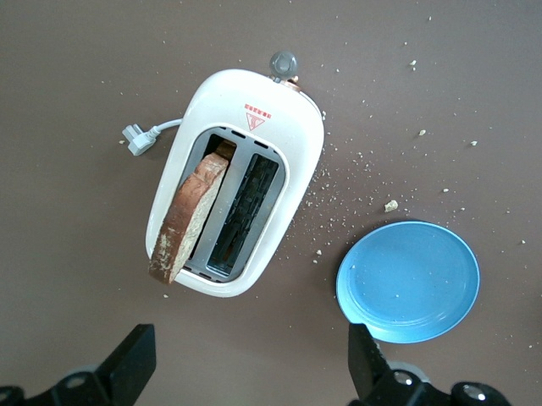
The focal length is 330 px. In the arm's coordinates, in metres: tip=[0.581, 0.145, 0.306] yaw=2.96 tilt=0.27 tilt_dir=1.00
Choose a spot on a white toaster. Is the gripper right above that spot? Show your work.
White toaster: pixel (288, 143)
Spot straight below the gripper: (279, 219)
Gap right in the image ≈ 0.008 m
Gap up in the image ≈ 0.071 m
Image right, in the arm's axes = (cos(yaw), sin(yaw)) = (cos(2.96), sin(2.96)) = (-0.984, 0.181)
Image up, in the arm's axes = (-sin(yaw), cos(yaw)) = (-0.181, -0.984)
Move = gap right * image right + gap up * image up = 0.008 * (-0.984, 0.181) + 0.071 * (-0.181, -0.984) = (-0.021, -0.068) m
Target = tip + move = (0.581, 0.145) + (-0.021, -0.068) = (0.560, 0.077) m
Distance to move = sqrt((-0.021)^2 + (-0.068)^2) = 0.071 m
Lined up (within 0.02 m)? 0.071 >= 0.02, so no
